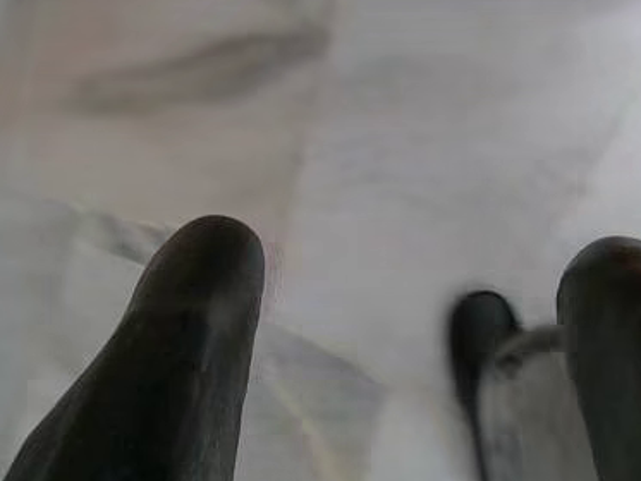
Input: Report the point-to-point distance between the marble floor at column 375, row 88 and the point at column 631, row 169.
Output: roughly 25.4cm
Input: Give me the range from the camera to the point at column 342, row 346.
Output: roughly 65.0cm
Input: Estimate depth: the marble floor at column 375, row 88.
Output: roughly 66.7cm
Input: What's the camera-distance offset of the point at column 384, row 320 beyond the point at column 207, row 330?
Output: roughly 57.4cm
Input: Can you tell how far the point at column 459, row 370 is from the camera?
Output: roughly 63.7cm
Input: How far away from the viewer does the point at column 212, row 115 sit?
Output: roughly 67.7cm
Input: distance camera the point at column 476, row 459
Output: roughly 63.4cm
